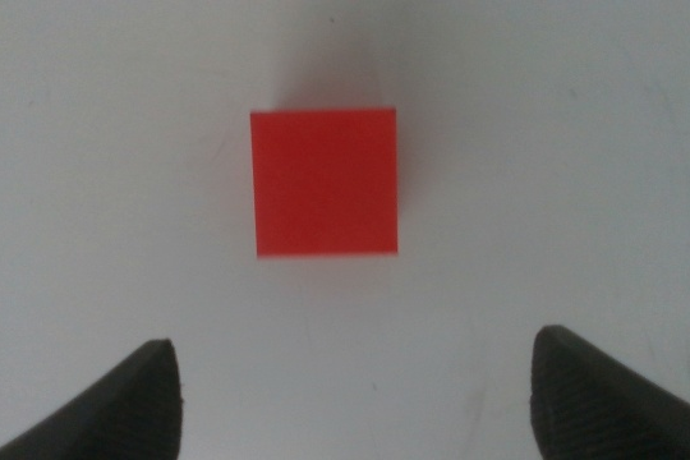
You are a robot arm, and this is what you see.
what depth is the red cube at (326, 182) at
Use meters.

approx. 0.187 meters

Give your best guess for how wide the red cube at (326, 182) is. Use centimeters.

approx. 4.7 centimeters

